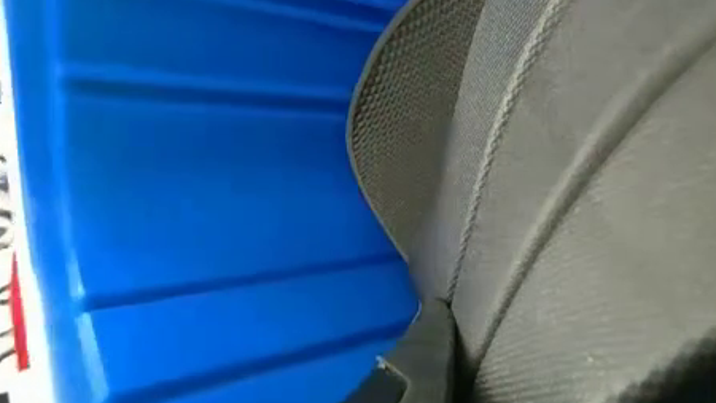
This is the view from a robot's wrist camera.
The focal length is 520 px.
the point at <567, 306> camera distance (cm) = 6.5
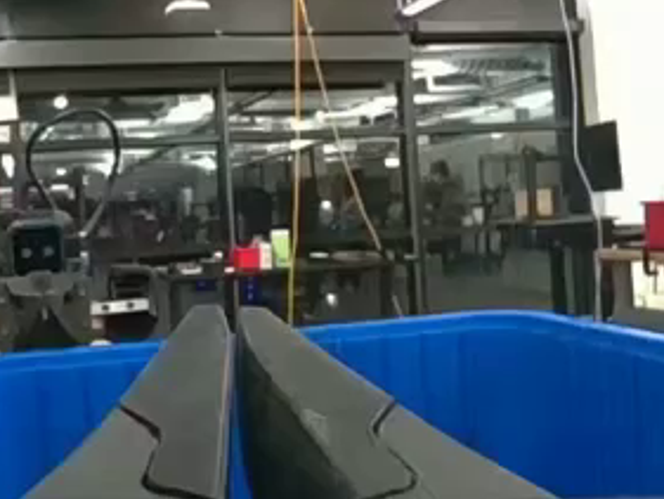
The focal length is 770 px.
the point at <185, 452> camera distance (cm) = 6.5
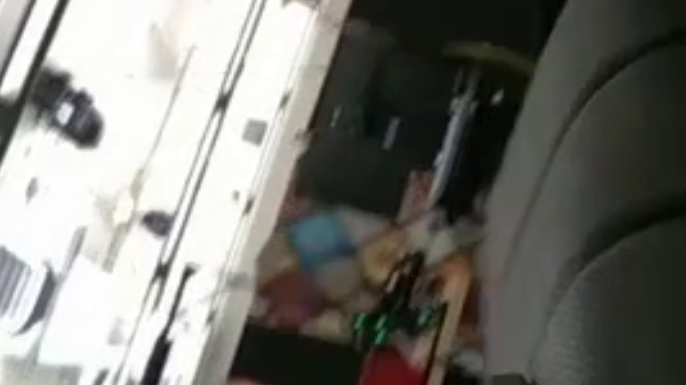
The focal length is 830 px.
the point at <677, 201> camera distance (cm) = 9.3
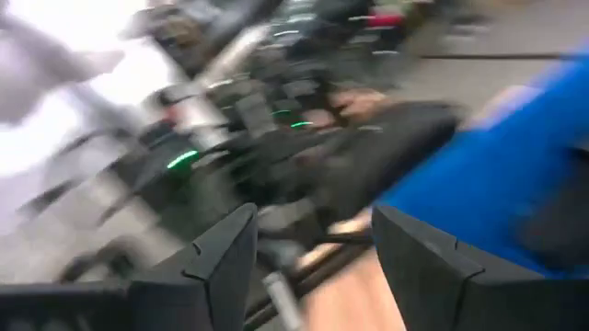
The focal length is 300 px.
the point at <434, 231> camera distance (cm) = 8.2
